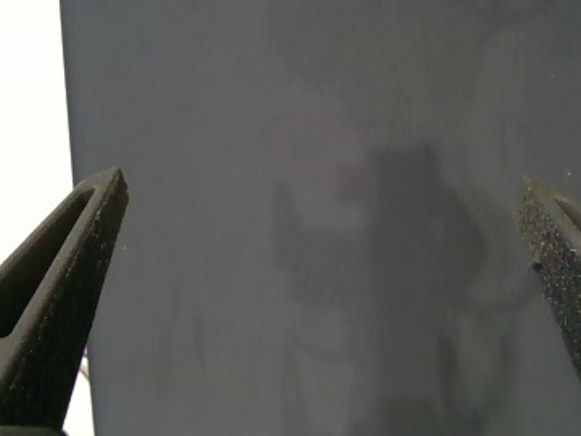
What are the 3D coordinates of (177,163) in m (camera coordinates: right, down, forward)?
(-0.078, -0.038, 0.360)

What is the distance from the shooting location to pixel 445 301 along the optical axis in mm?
339

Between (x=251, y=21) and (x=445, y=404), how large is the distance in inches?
11.06

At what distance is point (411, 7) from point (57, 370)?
0.300 m

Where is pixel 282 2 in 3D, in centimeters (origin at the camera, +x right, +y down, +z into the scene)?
(-0.5, -13.8, 33.0)

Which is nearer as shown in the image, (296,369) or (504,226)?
(504,226)

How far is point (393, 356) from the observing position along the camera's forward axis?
0.351 m

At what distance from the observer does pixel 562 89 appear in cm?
30.7

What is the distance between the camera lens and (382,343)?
0.351m

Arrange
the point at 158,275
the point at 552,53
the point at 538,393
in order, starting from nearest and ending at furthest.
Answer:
the point at 552,53
the point at 538,393
the point at 158,275

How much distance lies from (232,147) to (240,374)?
0.527 ft

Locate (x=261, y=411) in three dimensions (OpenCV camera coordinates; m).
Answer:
(-0.021, 0.137, 0.375)

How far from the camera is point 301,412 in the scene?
36.9cm

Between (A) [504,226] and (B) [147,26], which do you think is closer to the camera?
(A) [504,226]

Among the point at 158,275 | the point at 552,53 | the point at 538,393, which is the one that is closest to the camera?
the point at 552,53

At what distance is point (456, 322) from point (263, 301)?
0.128 m

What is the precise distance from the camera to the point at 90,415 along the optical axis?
40.5cm

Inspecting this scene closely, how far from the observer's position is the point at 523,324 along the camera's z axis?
13.04 inches

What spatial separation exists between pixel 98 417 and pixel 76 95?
245 mm

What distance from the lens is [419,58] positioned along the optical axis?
320 millimetres

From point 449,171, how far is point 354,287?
96 millimetres

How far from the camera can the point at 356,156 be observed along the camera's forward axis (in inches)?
13.23

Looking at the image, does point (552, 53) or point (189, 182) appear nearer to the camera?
point (552, 53)
